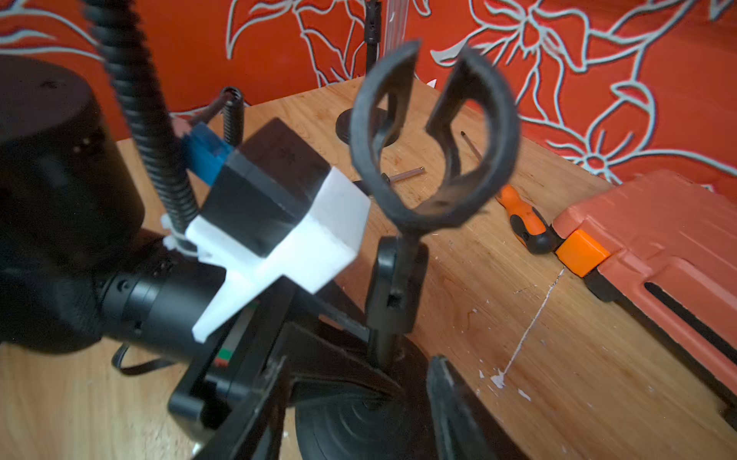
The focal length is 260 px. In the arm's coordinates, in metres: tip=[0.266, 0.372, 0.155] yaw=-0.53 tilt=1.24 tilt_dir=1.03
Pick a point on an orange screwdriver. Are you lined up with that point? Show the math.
Orange screwdriver: pixel (531, 229)
Spot straight below the gripper: (354, 428)
Offset right in the picture ≈ 0.196 m
Offset up in the picture ≈ 0.173 m
Picture right, in the arm's axes = (cos(yaw), sin(yaw)) = (cos(-0.53), sin(-0.53)) = (0.863, -0.506)
Picture up, in the arm's axes = (-sin(yaw), cos(yaw)) = (0.506, 0.863)
Move = offset right * picture right + offset up * picture up = 0.196 * (0.863, -0.506) + 0.173 * (0.506, 0.863) = (0.257, 0.050) m
New position = tip + move = (0.266, 0.372) + (0.257, 0.050) = (0.523, 0.422) m
Length of the move = sqrt(0.257^2 + 0.050^2) = 0.262 m
Lined up (within 0.02 m)? 0.262 >= 0.02, so no
